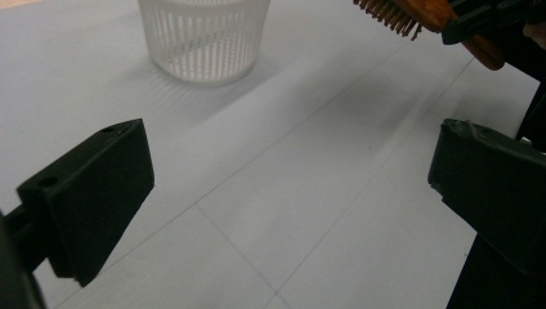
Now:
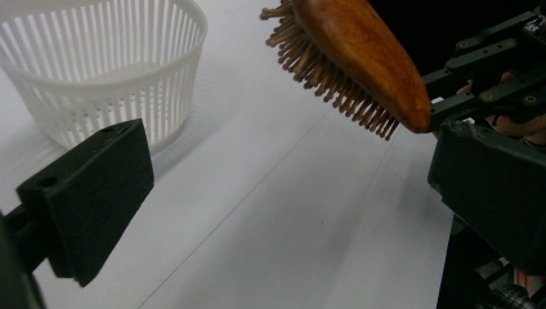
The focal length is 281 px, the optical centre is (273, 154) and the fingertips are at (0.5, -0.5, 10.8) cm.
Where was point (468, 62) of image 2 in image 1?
out of view
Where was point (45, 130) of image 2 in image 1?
[156, 60]
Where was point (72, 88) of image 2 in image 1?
[183, 7]
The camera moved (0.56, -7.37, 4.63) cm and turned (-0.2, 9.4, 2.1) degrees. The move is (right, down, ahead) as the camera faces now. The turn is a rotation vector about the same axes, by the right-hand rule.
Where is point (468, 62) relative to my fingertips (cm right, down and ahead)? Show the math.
In image 1: out of view, so can't triangulate
Estimated depth ≈ 21.0 cm
Right of the camera ≈ 14.8 cm
Down from the camera ≈ -7.0 cm
From the fingertips = (right, down, depth) − fingertips = (14.8, -7.0, 21.0) − (0.5, -0.5, 10.8) = (14.3, -6.5, 10.2) cm
Is that point where the fingertips would close? no
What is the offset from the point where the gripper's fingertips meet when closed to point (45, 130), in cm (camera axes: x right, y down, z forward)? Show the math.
In image 1: (156, 60)
Lens distortion: small
Corrected for the turn = (156, 60) rotated by (0.2, -9.4, -2.1) degrees = (93, 56)
Parallax in y = 56 − 130 = -74 px
Pixels from centre = 56 − 154 = -98 px
Depth = (focal length × move down − pixels from centre × move ahead) ÷ parallax = (281 × (-7.37) − (-98) × 4.63) ÷ (-74) = (-2070.97 − (-453.74)) ÷ (-74) = -1617.23 ÷ (-74) = 21.9 cm
Right of the camera ≈ -18.0 cm
Down from the camera ≈ -1.9 cm
From the fingertips = (right, down, depth) − fingertips = (-18.0, -1.9, 21.9) − (0.5, -0.5, 10.8) = (-18.5, -1.4, 11.1) cm
Is that point where the fingertips would close? no
